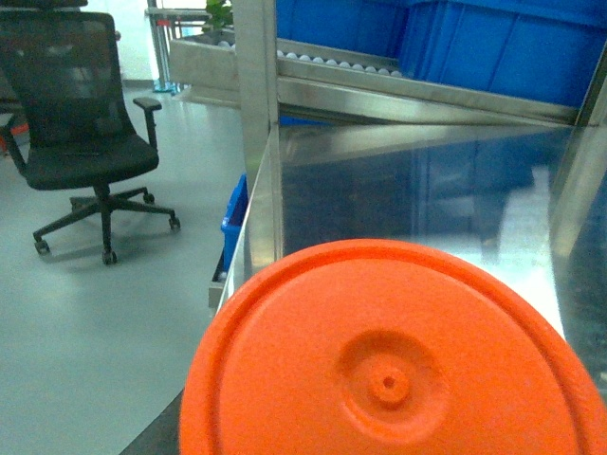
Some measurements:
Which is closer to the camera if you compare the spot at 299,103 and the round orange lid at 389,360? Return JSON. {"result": "round orange lid at 389,360"}
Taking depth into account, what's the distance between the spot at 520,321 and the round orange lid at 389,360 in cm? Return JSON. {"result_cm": 2.8}
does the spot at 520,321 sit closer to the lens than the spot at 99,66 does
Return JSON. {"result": true}
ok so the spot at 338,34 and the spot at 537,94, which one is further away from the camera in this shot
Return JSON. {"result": "spot at 338,34"}
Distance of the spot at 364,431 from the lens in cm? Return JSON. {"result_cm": 6.7}
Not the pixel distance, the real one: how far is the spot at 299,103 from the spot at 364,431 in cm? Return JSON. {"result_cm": 66.9}
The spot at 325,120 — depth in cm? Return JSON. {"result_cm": 71.8}
